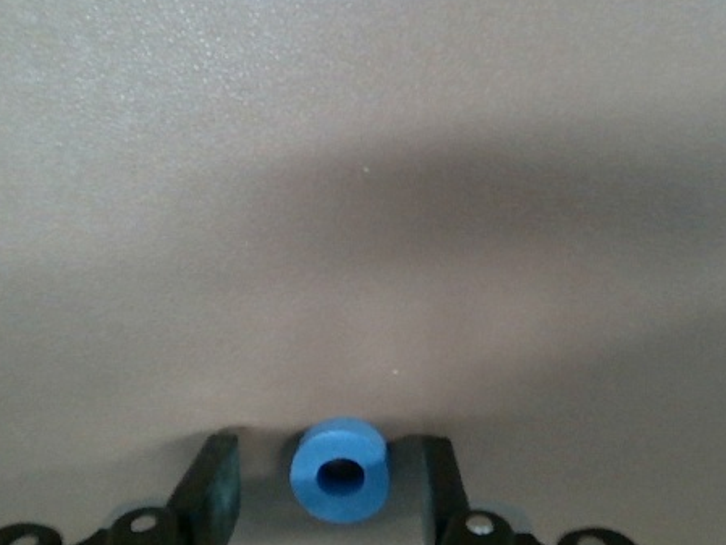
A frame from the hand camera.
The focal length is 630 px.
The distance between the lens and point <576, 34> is 13.4 centimeters.
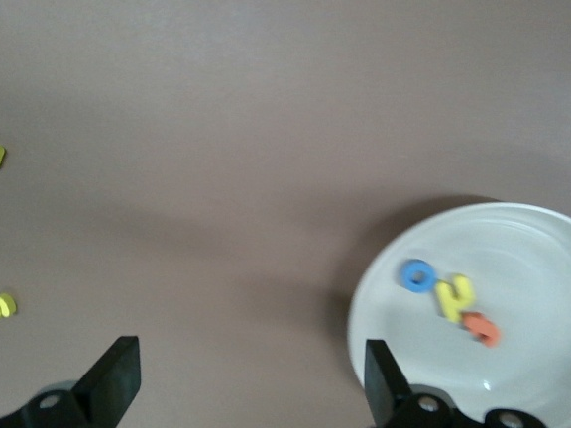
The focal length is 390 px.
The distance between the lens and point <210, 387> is 34.7 centimeters.
